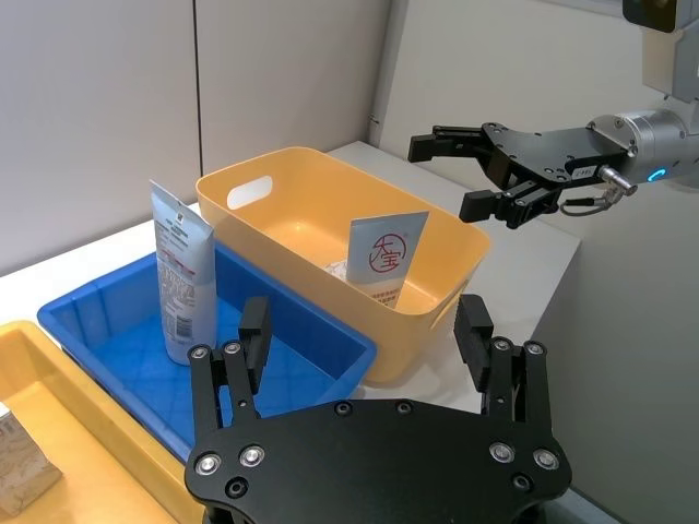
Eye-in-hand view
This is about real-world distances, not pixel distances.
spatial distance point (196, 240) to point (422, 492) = 261 millimeters
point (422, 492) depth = 105 millimeters
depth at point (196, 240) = 319 millimeters
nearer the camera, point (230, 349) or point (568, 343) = point (230, 349)
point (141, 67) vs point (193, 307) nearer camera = point (193, 307)
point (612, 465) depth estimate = 1017 millimeters
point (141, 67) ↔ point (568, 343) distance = 929 millimeters
